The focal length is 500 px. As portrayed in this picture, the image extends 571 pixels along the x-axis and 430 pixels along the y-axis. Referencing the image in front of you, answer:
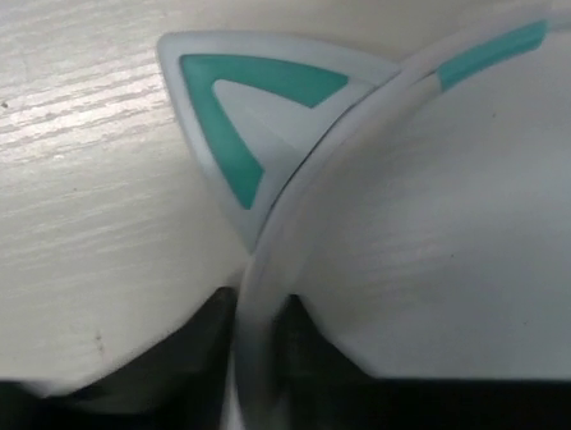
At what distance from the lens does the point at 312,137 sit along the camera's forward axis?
117 millimetres

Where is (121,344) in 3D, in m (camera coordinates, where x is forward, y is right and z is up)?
(0.152, -0.051, -0.040)

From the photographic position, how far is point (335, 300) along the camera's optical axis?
153 millimetres

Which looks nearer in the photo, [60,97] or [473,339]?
[60,97]

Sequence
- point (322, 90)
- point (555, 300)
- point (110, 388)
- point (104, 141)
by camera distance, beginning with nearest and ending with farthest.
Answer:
1. point (110, 388)
2. point (322, 90)
3. point (104, 141)
4. point (555, 300)

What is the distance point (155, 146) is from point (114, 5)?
3.7cm

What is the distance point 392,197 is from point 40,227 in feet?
0.334

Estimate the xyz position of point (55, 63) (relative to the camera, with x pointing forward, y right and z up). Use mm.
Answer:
(132, -60, 40)

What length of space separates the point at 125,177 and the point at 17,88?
36 millimetres

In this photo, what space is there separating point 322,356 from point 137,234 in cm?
7.4

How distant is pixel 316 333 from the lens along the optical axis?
0.352ft

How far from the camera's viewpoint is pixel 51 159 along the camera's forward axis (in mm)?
137

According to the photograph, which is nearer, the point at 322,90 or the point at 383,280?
the point at 322,90

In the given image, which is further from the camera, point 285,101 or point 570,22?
point 570,22

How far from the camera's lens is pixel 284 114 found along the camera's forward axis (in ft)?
0.383

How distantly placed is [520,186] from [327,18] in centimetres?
7.3

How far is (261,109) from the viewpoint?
117 mm

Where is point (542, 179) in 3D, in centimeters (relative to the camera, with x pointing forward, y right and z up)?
(14.8, 7.5, 1.0)

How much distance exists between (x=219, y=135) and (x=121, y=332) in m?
0.072

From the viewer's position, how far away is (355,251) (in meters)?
0.150

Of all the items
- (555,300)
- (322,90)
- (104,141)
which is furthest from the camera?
(555,300)

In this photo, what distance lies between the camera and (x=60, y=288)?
5.76 inches

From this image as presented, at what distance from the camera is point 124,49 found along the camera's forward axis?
0.132 meters
